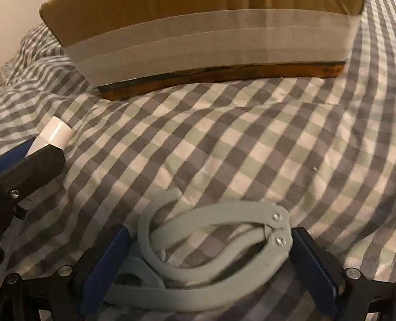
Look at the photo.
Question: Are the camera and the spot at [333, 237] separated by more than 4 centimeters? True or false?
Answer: True

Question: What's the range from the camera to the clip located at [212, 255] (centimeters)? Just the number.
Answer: 9

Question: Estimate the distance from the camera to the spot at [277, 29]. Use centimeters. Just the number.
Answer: 10

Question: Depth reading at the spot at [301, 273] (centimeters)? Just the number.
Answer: 8

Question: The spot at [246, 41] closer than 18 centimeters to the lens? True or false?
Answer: True

